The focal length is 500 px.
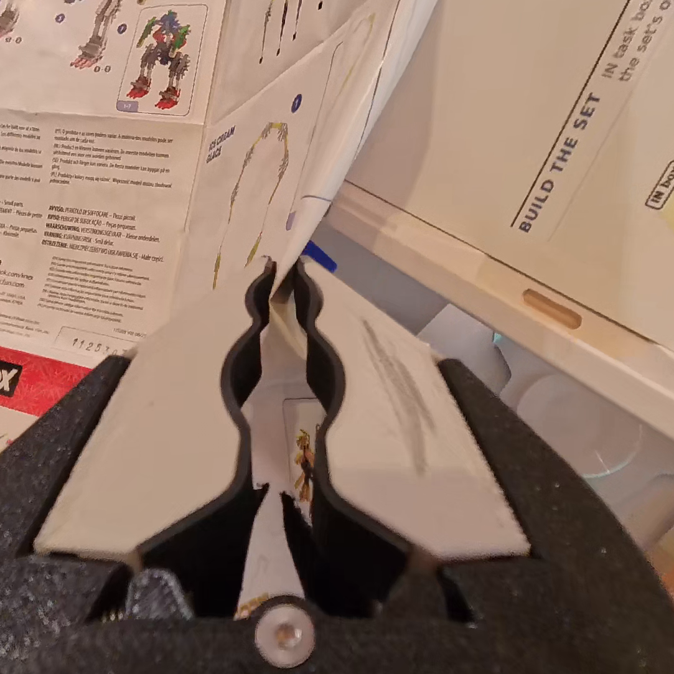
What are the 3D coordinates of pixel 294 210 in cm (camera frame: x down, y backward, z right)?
(-3.6, -14.0, -1.3)

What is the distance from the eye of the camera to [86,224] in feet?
0.871

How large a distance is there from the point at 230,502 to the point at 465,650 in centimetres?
3.3

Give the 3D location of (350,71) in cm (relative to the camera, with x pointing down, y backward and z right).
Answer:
(-7.8, -14.4, 0.3)

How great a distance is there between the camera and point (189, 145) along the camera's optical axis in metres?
0.250

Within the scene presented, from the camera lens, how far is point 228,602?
0.900 ft

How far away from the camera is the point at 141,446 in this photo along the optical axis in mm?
75

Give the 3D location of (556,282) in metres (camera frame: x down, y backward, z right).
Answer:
(-0.018, -0.166, 0.068)

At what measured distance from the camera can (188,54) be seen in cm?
25.5

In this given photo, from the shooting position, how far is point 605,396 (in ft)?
0.458

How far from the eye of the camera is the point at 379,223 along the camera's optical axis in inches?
7.39

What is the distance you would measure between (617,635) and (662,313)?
0.368 feet

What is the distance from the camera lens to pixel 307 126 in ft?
0.511

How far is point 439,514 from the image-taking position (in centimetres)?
7.1
